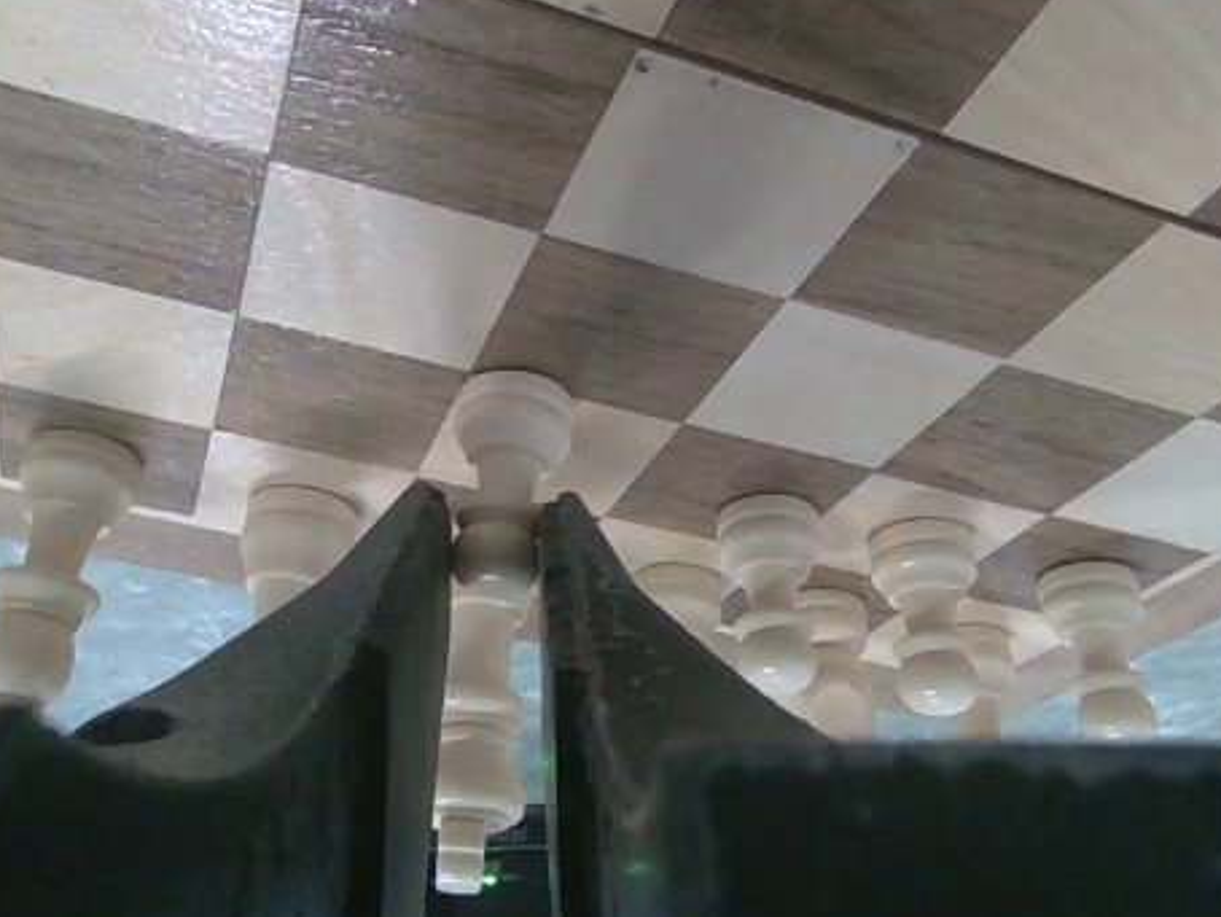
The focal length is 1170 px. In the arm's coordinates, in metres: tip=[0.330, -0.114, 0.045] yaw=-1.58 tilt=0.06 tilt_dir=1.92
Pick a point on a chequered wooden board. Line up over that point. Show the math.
Chequered wooden board: pixel (1004, 103)
Going straight down, the gripper lands at: (504, 432)
Gap right in the picture ≈ 0.049 m
Gap up in the picture ≈ 0.055 m
Picture right, in the arm's axes = (cos(yaw), sin(yaw)) = (cos(-1.58), sin(-1.58)) = (-0.009, -1.000)
Picture up, in the arm's axes = (-sin(yaw), cos(yaw)) = (1.000, -0.009)
Move = gap right * picture right + gap up * picture up = 0.049 * (-0.009, -1.000) + 0.055 * (1.000, -0.009) = (0.055, -0.049) m
Target = tip + move = (0.330, -0.114) + (0.055, -0.049) = (0.385, -0.163) m
Length of the move = sqrt(0.055^2 + (-0.049)^2) = 0.074 m
Lined up before moving (within 0.02 m)? 0.074 >= 0.02, so no
